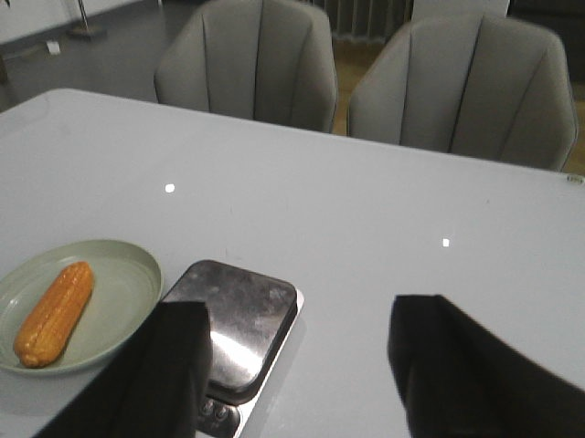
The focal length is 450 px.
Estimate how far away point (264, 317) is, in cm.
47.1
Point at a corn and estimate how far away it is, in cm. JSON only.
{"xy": [54, 314], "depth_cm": 46.6}
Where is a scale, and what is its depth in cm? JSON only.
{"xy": [228, 332], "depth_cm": 45.6}
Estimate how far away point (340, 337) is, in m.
0.50
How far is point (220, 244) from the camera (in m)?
0.63
